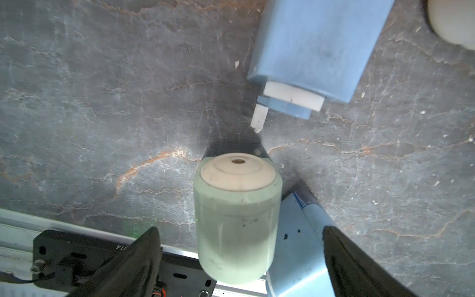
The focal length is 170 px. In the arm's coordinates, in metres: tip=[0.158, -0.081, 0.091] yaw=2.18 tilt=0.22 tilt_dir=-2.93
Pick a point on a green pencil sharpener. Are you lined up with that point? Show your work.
Green pencil sharpener: pixel (236, 206)
Spot straight below the gripper: (239, 238)
Error right in the image: about -0.002 m
Error up in the image: about 0.025 m
Image right, in the arm's axes = (cos(yaw), sin(yaw)) = (cos(2.18), sin(2.18)) = (-0.572, 0.820)
Image up, in the arm's axes = (-sin(yaw), cos(yaw)) = (-0.820, -0.572)
Move = error right * image right + error up * image up = -0.002 * (-0.572, 0.820) + 0.025 * (-0.820, -0.572) = (-0.019, -0.016) m
Target = tip + move = (0.158, -0.081) + (-0.019, -0.016) = (0.139, -0.097) m
Length of the move = sqrt((-0.019)^2 + (-0.016)^2) = 0.025 m
Lined up (within 0.02 m)? 0.025 >= 0.02, so no
